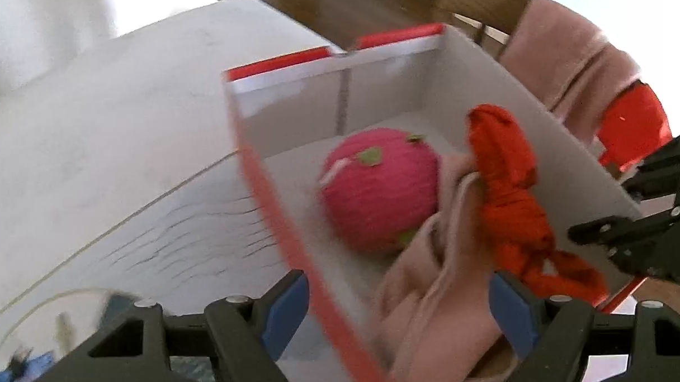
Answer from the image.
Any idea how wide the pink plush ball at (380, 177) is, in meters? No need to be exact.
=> 0.08 m
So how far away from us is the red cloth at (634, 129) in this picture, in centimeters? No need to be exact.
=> 54 cm
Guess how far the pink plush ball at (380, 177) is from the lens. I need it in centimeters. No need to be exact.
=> 28 cm
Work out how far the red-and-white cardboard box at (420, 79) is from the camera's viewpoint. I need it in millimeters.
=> 402 mm
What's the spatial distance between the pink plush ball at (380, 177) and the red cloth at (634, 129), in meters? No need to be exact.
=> 0.44 m
